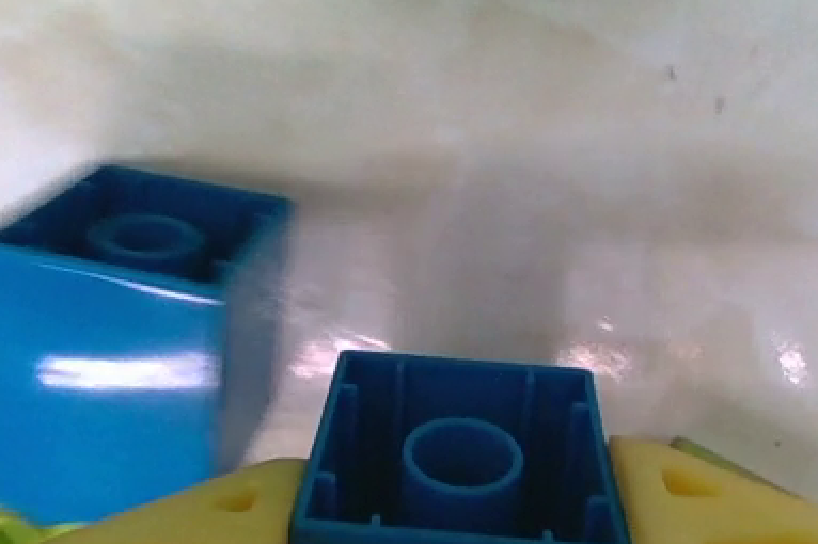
Question: How far is it from the fingertips to the blue lego at (462, 542), in mm? Roughly is fine.
Answer: 17 millimetres

